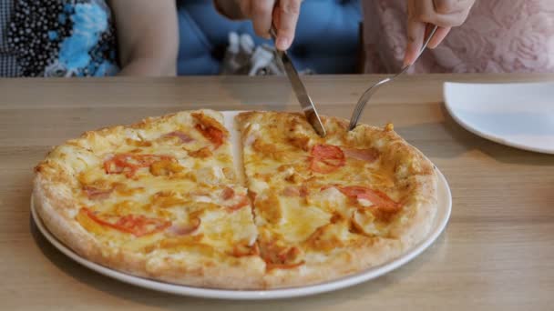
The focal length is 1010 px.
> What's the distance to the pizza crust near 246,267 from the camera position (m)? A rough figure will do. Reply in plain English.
From the lens, the pizza crust near 246,267 is about 0.69 meters away.
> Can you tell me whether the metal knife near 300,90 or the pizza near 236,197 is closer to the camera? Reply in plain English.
Of the metal knife near 300,90 and the pizza near 236,197, the lower depth value goes to the pizza.
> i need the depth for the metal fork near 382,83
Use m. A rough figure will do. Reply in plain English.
From the lens, the metal fork near 382,83 is about 0.91 meters away.
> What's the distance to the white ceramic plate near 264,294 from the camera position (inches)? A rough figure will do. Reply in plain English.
The z-distance from the camera to the white ceramic plate near 264,294 is 27 inches.
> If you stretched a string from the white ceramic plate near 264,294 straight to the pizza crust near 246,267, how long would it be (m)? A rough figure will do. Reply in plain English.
Taking depth into account, the white ceramic plate near 264,294 and the pizza crust near 246,267 are 0.02 meters apart.
